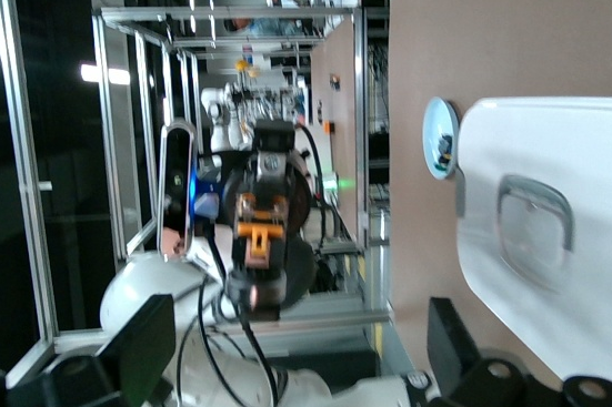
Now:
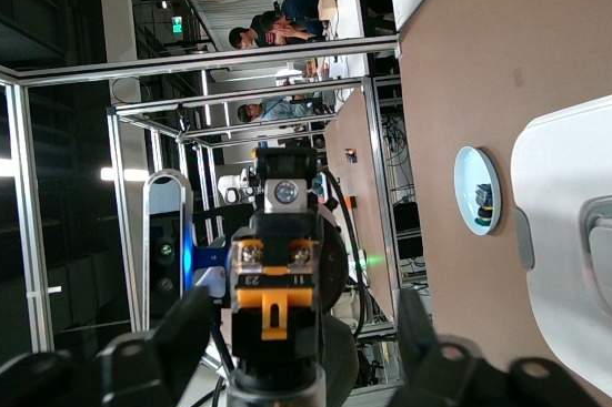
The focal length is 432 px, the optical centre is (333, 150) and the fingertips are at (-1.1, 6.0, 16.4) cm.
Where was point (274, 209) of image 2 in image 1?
[264, 175]
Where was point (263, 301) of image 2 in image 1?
[253, 232]
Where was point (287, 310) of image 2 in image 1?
[267, 239]
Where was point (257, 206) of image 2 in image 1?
[251, 169]
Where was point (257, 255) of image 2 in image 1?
[251, 205]
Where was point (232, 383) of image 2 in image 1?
[230, 275]
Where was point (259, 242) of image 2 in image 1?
[253, 196]
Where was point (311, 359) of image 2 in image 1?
[278, 265]
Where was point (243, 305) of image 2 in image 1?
[241, 234]
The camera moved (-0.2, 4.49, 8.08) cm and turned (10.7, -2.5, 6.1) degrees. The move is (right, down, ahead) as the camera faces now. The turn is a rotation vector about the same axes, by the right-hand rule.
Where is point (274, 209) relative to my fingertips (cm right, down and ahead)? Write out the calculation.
Same point in image 1: (264, 175)
Lens distortion: small
Without the rotation = (264, 175) rotated by (-10.7, 2.5, -6.1) degrees = (289, 264)
Parallax in y = 264 − 209 = 55 px
Pixels from centre = 264 − 150 = 114 px
Depth = (focal length × move down − pixels from centre × move ahead) ÷ parallax = (432 × 4.49 − 114 × 8.08) ÷ 55 = (1939.68 − 921.12) ÷ 55 = 1018.56 ÷ 55 = 18.5 cm
Right of the camera = (x − centre x) × depth ÷ focal length = (274 − 333) × 18.5 ÷ 432 = -2.5 cm
Down from the camera = (y − centre y) × depth ÷ focal length = (209 − 150) × 18.5 ÷ 432 = 2.5 cm
Offset = (right, down, depth) − fingertips = (-2.5, 2.5, 18.5) − (-1.1, 6.0, 16.4) = (-1.4, -3.5, 2.1) cm
Between the fingers? no
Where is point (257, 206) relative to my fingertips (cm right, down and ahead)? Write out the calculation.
Same point in image 1: (251, 169)
Lens distortion: small
Without the rotation = (251, 169) rotated by (-10.7, 2.5, -6.1) degrees = (275, 259)
Parallax in y = 259 − 206 = 53 px
Pixels from centre = 259 − 150 = 109 px
Depth = (focal length × move down − pixels from centre × move ahead) ÷ parallax = (432 × 4.49 − 109 × 8.08) ÷ 53 = (1939.68 − 880.72) ÷ 53 = 1058.96 ÷ 53 = 20.0 cm
Right of the camera = (x − centre x) × depth ÷ focal length = (257 − 333) × 20.0 ÷ 432 = -3.5 cm
Down from the camera = (y − centre y) × depth ÷ focal length = (206 − 150) × 20.0 ÷ 432 = 2.6 cm
Offset = (right, down, depth) − fingertips = (-3.5, 2.6, 20.0) − (-1.1, 6.0, 16.4) = (-2.4, -3.4, 3.6) cm
Between the fingers? no
